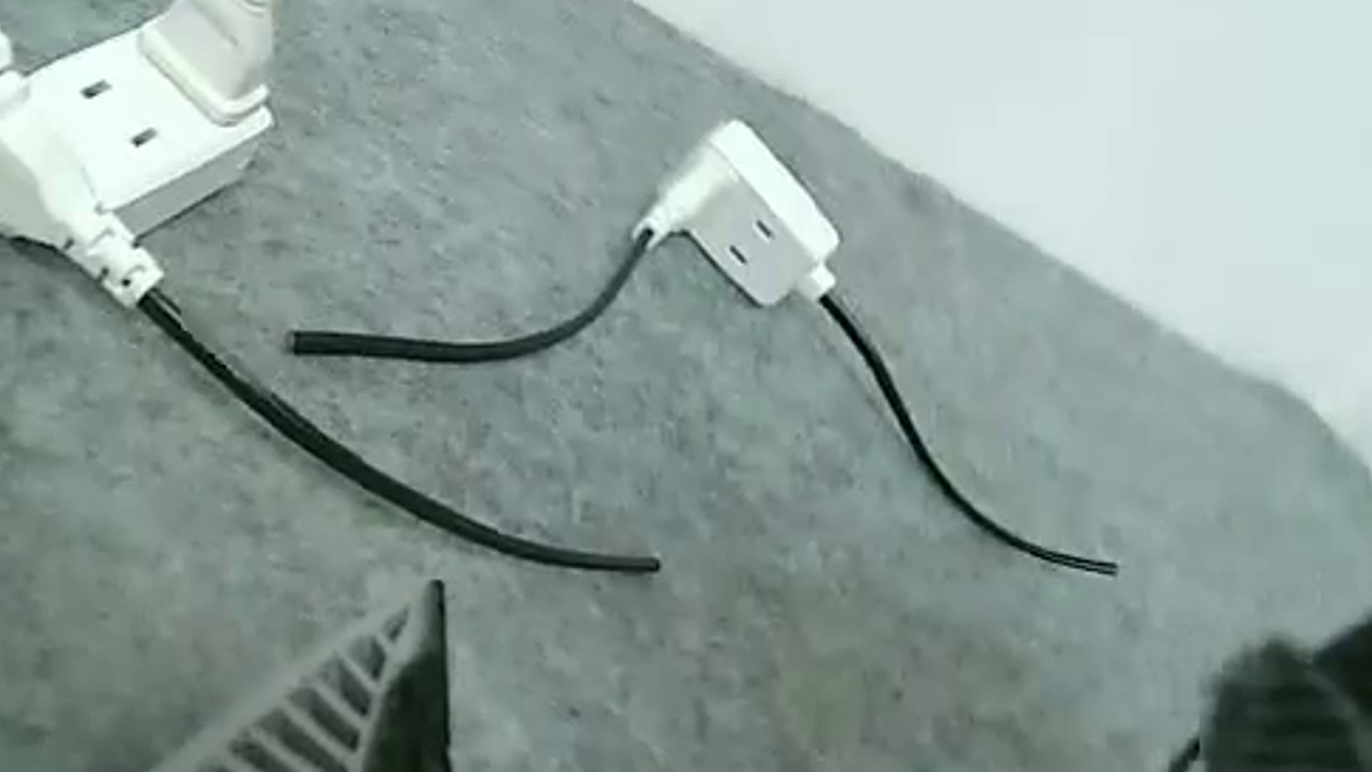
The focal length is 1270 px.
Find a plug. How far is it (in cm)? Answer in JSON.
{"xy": [731, 193], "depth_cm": 36.5}
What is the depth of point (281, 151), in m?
0.285
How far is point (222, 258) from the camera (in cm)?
25.5
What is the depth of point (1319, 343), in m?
0.659
